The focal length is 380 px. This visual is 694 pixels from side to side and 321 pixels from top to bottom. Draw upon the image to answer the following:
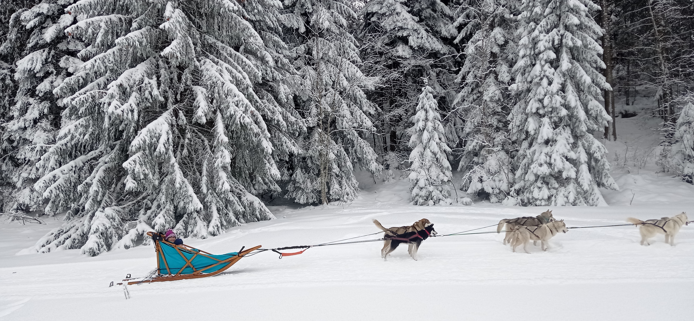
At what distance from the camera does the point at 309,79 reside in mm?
15147

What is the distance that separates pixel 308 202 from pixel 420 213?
17.9ft

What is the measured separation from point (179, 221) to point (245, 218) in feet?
7.04

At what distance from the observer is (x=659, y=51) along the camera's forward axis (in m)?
17.2

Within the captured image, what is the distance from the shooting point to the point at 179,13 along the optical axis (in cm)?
1002

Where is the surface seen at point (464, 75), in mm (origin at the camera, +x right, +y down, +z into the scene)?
(5728, -4135, 18299)

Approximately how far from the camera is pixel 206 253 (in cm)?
682

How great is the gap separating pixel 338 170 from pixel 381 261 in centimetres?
883

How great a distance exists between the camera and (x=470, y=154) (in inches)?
677

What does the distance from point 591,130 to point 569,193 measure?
3091 millimetres

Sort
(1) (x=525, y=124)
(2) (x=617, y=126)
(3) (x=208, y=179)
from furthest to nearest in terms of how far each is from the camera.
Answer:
(2) (x=617, y=126)
(1) (x=525, y=124)
(3) (x=208, y=179)

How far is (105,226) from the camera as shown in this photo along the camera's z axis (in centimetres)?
993

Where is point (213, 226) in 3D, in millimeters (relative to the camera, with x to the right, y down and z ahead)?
(-3803, 1868, 10737)

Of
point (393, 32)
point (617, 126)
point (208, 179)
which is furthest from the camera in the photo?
point (617, 126)

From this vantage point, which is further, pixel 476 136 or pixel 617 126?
pixel 617 126

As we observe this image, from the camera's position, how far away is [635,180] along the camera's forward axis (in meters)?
15.6

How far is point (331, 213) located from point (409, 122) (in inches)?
319

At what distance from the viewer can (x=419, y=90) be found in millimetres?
19907

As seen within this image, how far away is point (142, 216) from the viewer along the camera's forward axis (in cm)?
1077

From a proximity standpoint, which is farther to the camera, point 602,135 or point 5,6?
point 602,135

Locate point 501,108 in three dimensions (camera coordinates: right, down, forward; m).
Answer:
(6.87, -2.30, 16.68)

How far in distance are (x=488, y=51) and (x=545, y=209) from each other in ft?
22.9

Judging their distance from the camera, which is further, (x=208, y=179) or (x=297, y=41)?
(x=297, y=41)
